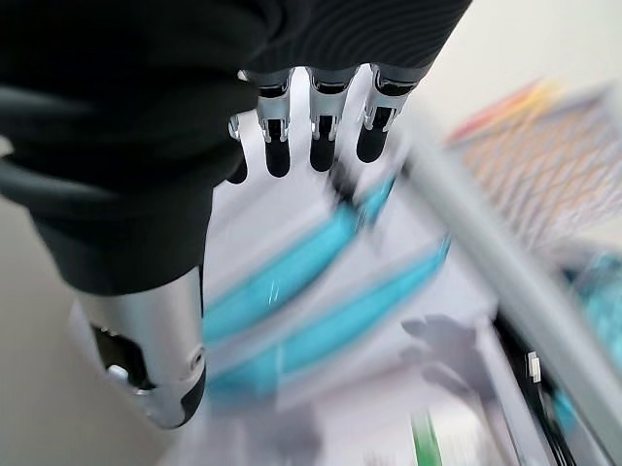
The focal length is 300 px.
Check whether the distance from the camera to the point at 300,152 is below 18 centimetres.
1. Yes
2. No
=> 2
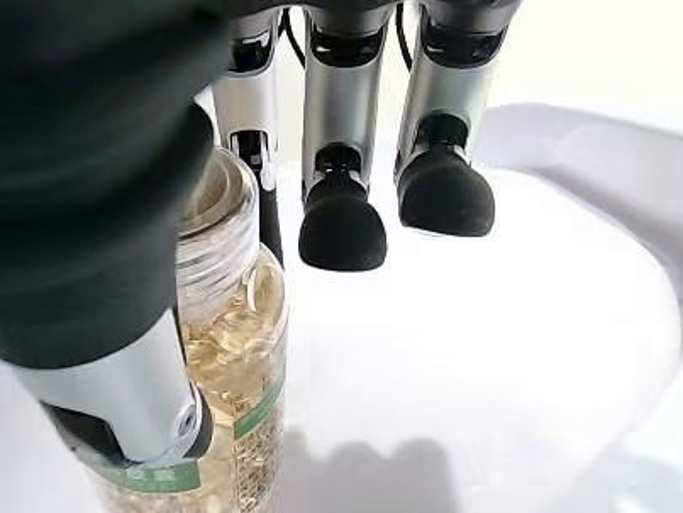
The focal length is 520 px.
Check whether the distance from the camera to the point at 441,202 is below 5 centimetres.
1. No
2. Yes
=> 1
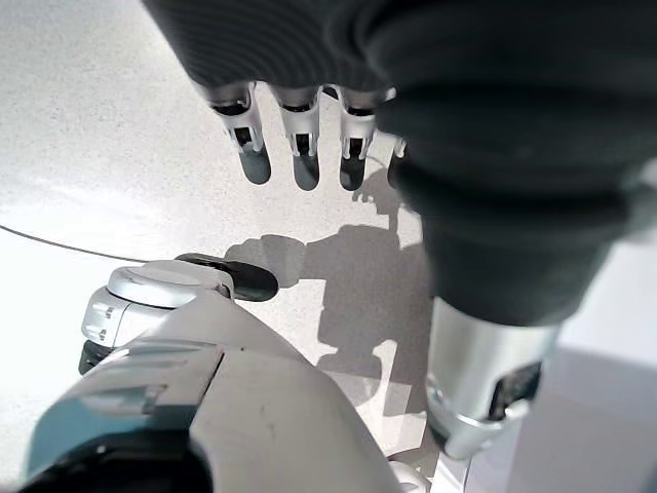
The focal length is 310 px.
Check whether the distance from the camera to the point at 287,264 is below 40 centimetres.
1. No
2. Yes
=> 1
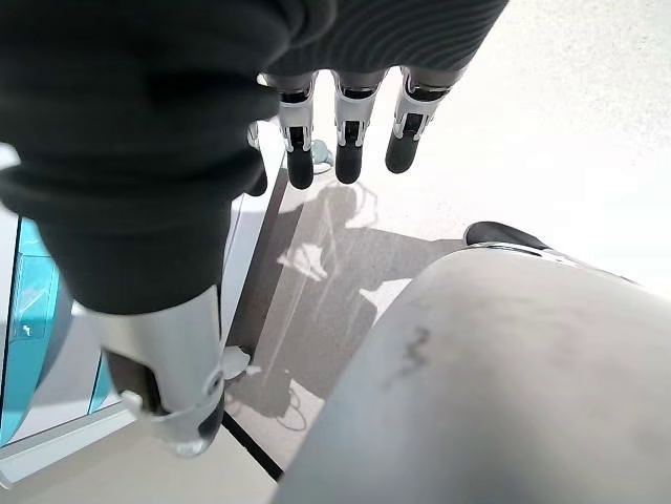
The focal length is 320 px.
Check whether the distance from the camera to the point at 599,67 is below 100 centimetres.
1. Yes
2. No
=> 1
